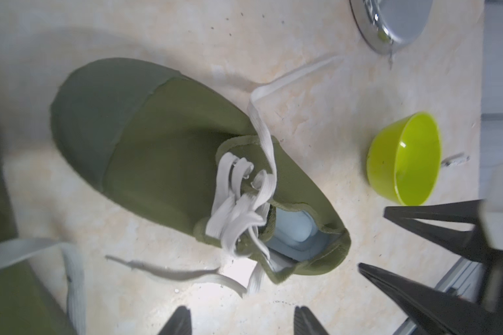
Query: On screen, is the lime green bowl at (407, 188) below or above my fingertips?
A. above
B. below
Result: A. above
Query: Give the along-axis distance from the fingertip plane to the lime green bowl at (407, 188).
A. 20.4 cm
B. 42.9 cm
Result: A. 20.4 cm
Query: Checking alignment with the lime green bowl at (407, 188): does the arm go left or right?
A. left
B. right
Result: B. right
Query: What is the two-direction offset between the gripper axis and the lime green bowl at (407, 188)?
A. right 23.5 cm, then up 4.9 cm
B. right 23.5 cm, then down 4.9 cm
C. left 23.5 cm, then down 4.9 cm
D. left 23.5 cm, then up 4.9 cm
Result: B. right 23.5 cm, then down 4.9 cm
